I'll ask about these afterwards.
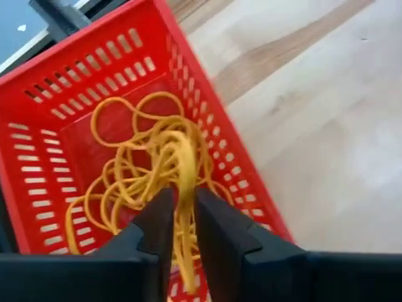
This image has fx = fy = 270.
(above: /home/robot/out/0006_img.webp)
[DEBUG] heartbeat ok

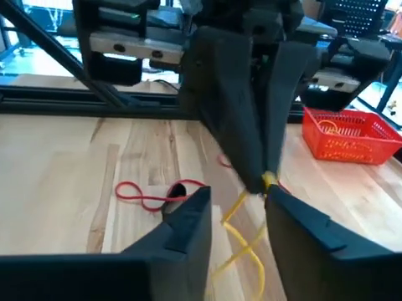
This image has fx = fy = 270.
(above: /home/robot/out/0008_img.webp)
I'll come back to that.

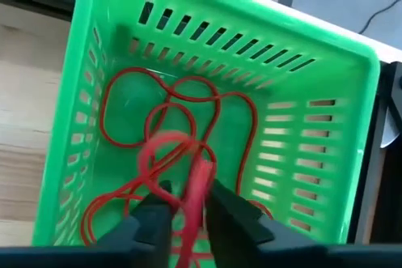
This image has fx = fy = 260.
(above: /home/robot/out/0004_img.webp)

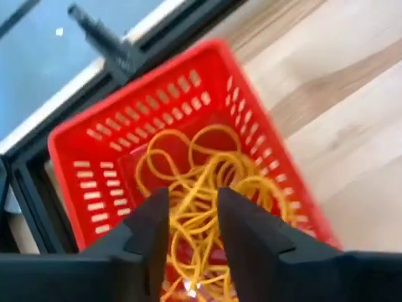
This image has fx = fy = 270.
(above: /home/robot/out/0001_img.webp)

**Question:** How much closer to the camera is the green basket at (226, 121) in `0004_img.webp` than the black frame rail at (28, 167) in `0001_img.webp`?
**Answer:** 6.1 cm

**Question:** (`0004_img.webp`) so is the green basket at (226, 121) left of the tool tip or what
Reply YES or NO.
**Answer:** NO

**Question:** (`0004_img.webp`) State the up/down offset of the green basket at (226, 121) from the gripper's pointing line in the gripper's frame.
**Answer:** up 1.7 cm

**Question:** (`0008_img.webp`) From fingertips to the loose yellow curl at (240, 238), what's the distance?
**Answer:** 21.1 cm

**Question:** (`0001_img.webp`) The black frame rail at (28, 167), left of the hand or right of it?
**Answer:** left

